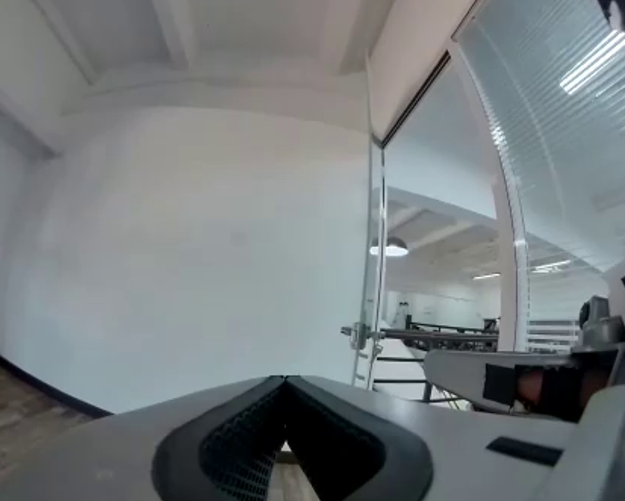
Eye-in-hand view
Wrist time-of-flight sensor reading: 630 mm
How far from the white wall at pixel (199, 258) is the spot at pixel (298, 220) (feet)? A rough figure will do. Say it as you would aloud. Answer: two feet
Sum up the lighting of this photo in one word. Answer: Bright
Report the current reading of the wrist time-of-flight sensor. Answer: The wrist time-of-flight sensor reads 630 mm.
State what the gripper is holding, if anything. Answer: Nothing visible
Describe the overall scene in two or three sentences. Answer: The view looks past a dark gripper toward an indoor space with a large plain pale wall and a beamed ceiling. On the right, a glass door or partition with a metal handle opens onto a further area with dark railings and hanging lights. Part of a grey device with black straps is visible at the lower right.
